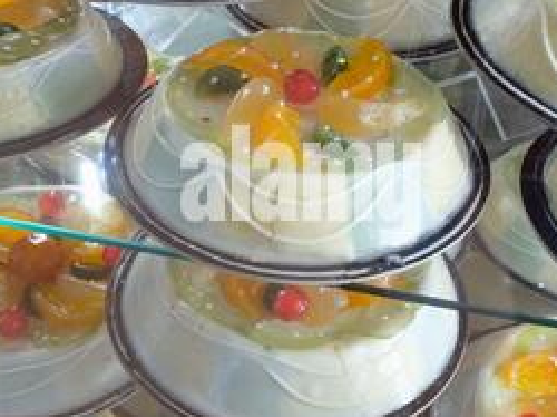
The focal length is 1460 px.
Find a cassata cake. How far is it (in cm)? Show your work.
Position in the image: (297, 154)
Edges: (110, 141), (484, 168)
Span in the image = √((484 - 110)² + (168 - 141)²) = 375 px
Real span ≈ 24.4 cm
Distance from the camera = focal length × real span / span in the image = 1460 × 24.4 / 375 = 95.0 cm
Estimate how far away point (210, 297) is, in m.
1.07
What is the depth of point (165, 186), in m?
0.96
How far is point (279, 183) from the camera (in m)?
0.92
